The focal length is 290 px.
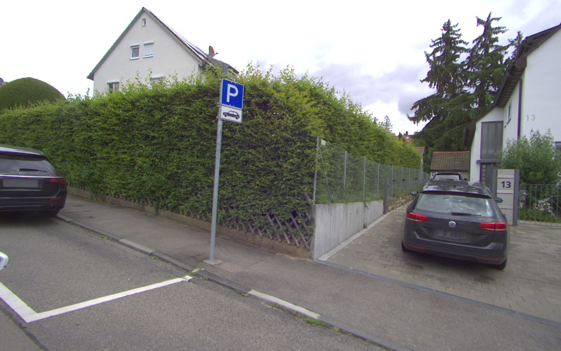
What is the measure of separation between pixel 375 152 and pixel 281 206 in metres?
8.47

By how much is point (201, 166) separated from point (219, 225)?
1394 millimetres

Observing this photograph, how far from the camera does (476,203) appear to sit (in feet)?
17.8

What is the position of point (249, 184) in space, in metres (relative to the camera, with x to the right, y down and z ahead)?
(-0.65, 0.18, 6.14)

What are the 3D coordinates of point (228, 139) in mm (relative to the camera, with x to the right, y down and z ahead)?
(-1300, -853, 7224)

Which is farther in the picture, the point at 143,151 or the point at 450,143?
the point at 450,143

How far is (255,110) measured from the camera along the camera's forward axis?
19.6 ft

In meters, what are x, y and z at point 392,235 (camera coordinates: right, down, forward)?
(2.95, 1.53, 7.63)

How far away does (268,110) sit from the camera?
6.49 metres

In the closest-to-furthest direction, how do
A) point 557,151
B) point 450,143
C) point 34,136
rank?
point 557,151
point 34,136
point 450,143

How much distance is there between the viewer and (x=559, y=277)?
16.9 feet

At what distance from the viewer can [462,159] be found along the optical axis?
91.5 ft

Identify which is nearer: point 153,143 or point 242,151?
point 242,151

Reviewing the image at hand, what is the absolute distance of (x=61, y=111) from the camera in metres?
10.0

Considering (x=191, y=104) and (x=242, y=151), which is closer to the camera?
(x=242, y=151)

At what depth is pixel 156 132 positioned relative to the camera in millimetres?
7480

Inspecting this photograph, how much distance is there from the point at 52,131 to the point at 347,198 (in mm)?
10784

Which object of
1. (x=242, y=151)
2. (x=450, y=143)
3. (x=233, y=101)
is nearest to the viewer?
(x=233, y=101)

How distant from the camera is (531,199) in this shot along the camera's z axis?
10071mm

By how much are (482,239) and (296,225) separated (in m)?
3.08

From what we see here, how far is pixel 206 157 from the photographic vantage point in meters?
6.64

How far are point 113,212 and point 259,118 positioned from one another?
5.06m

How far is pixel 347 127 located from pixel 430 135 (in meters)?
29.0
